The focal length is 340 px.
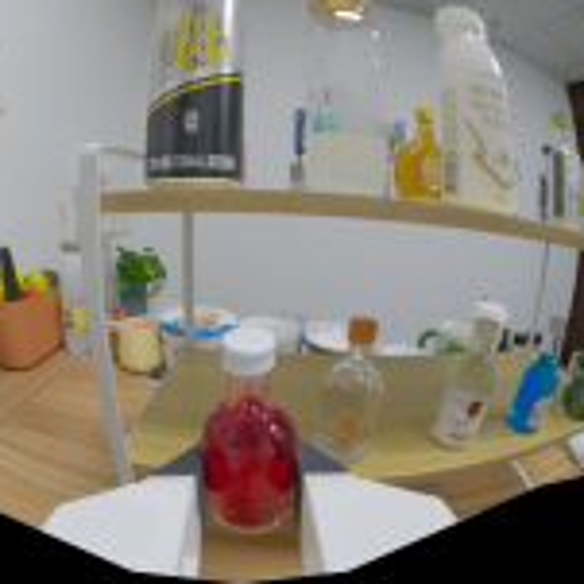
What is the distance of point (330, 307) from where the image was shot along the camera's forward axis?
211.4 centimetres

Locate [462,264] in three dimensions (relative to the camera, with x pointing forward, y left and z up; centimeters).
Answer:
(208.3, -116.5, 17.0)

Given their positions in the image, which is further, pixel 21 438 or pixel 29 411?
pixel 29 411

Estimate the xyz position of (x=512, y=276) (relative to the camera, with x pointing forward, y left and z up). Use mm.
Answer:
(2128, -1672, 96)

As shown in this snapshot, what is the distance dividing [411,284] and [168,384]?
2.023 meters

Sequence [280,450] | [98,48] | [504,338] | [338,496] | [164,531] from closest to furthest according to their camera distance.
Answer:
[164,531], [338,496], [280,450], [504,338], [98,48]

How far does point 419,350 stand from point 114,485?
0.617 m

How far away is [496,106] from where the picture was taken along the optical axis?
150 mm

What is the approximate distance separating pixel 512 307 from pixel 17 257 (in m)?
2.964

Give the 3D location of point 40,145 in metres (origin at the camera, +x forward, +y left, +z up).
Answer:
(0.885, 0.890, 0.539)

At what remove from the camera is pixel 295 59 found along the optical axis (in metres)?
1.721

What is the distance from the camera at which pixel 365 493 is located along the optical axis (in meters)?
0.081

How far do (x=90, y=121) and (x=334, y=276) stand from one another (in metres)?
1.602

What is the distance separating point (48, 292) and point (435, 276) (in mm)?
2109

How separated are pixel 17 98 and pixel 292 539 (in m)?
1.329

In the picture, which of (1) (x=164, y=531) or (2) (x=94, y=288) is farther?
(2) (x=94, y=288)

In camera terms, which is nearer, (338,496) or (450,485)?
(338,496)

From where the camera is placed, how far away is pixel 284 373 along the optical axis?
0.329 meters

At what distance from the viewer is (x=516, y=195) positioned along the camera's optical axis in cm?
16.8

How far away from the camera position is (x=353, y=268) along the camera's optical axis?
2.056m

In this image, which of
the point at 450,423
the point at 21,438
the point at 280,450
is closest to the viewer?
the point at 280,450

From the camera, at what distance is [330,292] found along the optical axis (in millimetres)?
2086

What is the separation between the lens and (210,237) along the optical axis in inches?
77.51
